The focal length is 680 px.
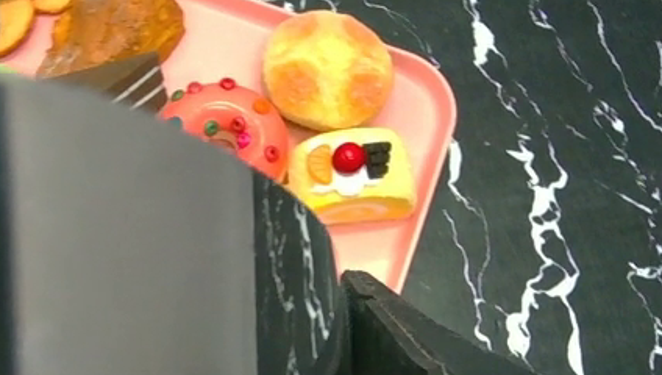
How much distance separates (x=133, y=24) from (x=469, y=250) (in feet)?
0.680

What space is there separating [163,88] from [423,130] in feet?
0.456

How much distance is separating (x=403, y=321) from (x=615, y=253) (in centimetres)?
28.7

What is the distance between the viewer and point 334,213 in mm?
323

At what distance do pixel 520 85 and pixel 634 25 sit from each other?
0.080 metres

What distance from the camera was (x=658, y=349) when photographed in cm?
35.4

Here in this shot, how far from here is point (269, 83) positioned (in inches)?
13.34

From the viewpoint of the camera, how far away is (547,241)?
1.194 feet

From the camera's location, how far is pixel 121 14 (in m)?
0.341

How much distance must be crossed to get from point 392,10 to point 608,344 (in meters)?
0.209

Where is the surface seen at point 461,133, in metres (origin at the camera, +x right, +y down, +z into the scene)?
(0.068, -0.029, 0.378)

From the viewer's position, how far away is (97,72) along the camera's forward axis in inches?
12.68

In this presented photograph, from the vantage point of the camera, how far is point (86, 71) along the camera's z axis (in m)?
0.325

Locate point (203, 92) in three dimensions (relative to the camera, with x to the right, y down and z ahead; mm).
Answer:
(-63, -46, 329)

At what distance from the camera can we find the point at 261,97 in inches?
13.05

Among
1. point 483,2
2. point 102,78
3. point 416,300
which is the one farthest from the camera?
point 483,2

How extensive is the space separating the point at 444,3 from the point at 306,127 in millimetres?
122

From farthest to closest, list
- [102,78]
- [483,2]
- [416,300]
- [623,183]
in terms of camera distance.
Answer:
[483,2] → [623,183] → [416,300] → [102,78]

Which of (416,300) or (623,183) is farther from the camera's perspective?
(623,183)

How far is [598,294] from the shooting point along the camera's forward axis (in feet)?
1.177

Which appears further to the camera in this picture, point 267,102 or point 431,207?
point 431,207

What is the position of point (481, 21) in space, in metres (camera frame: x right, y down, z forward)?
(0.083, -0.094, 0.404)
